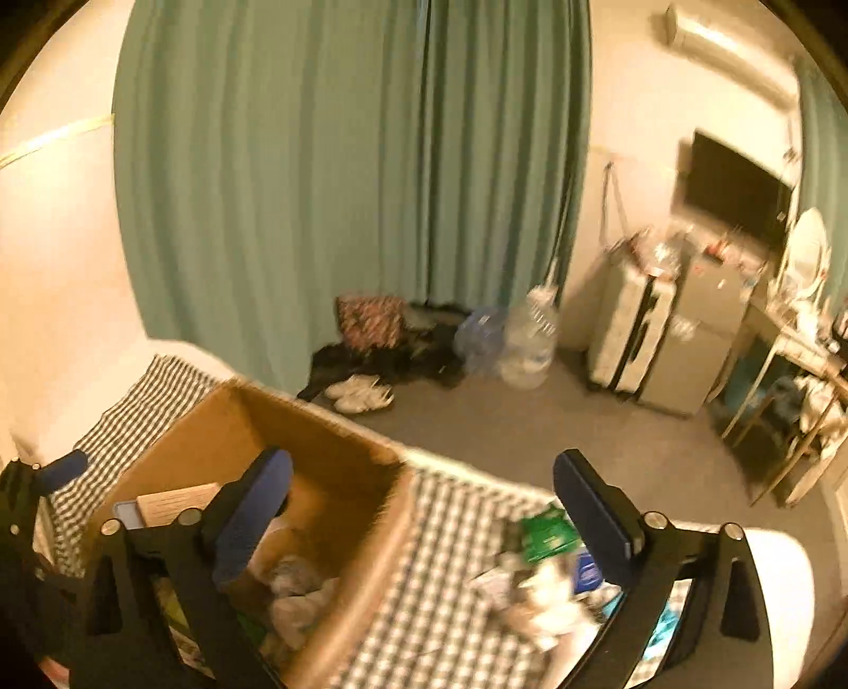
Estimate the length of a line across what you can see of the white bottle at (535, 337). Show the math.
True size ≈ 23.1 cm
Edge pixels: (504, 333), (556, 341)
Size in the image = √((556 − 504)² + (341 − 333)²) = 53 px
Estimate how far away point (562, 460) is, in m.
0.102
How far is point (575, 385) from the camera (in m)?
1.507
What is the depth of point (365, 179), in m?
1.323
